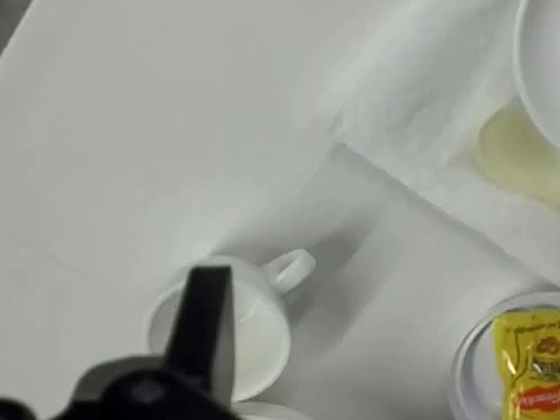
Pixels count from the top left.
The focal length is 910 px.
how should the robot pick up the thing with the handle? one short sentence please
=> grip it gently by the handle or rim and keep it upright so nothing spills.
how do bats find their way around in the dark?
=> mostly by echolocation
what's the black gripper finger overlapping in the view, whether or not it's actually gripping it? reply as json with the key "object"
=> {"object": "white cup"}
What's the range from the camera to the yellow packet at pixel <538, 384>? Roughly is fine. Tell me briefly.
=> Looks like 0.44 m.
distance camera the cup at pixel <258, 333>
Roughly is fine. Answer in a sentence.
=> The camera is 0.42 m from the cup at pixel <258, 333>.
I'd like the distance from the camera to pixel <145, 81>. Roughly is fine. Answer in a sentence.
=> It's 0.40 m away.
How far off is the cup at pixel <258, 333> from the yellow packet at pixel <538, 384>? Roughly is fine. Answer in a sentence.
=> I'd say 0.14 m.
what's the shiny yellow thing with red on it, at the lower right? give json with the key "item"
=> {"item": "packet"}
